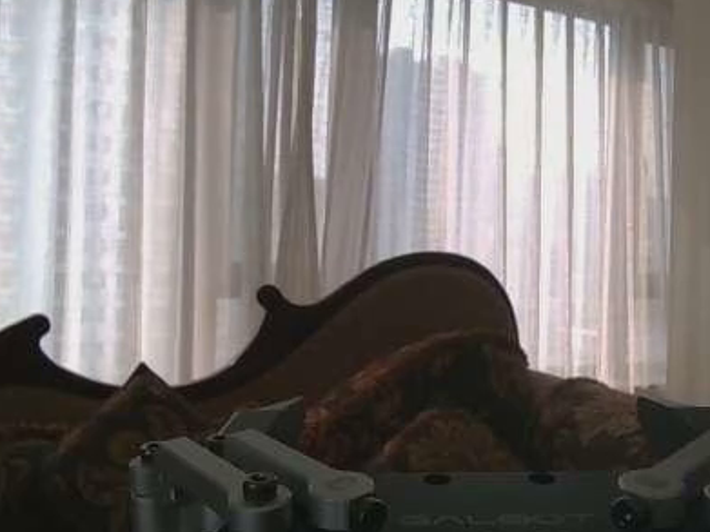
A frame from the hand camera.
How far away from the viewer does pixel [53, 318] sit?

Roughly 2.3 m from the viewpoint.

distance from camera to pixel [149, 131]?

Maybe 2.4 m.

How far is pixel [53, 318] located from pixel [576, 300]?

roughly 2.0 m

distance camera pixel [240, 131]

Looks like 2.5 m.

